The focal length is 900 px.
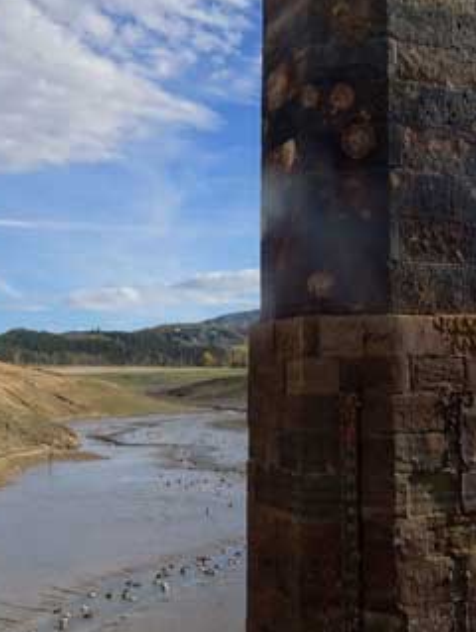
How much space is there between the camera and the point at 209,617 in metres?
22.2

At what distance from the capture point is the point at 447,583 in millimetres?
5112

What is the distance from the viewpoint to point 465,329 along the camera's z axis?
205 inches

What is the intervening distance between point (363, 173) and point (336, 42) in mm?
814

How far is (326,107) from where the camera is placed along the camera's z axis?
5.26 metres

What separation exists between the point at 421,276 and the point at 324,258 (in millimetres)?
579

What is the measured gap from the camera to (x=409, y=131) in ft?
17.0

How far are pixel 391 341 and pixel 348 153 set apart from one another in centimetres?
113

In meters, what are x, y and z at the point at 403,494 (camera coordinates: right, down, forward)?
(0.92, 0.98, 5.02)

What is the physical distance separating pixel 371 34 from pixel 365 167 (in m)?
0.79

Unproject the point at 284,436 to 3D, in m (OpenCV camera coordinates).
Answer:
(0.28, 0.71, 5.43)

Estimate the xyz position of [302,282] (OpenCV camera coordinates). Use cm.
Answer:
(39, -20, 540)

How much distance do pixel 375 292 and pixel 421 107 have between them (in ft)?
3.74

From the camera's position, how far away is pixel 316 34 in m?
5.29

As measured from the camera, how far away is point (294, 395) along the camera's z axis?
5290 millimetres

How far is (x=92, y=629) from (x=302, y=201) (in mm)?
18336

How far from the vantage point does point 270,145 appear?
5.83 m

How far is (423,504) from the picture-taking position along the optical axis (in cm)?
507
